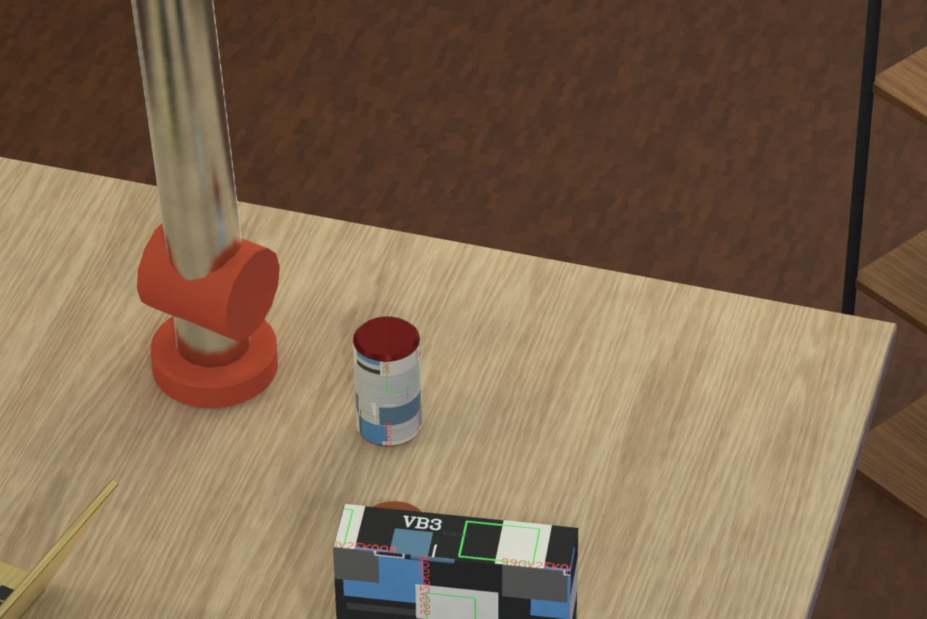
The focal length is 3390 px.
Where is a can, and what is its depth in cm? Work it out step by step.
Position in the image: (387, 380)
Edge pixels: (385, 316), (390, 446)
Apparent span = √((390 − 385)² + (446 − 316)²) = 130 px
Real span ≈ 13.3 cm
Distance from the camera = focal length × real span ÷ apparent span = 3390 × 13.3 ÷ 130 = 346.8 cm
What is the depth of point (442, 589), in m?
2.90
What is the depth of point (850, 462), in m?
3.37
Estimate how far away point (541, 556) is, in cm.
288.2
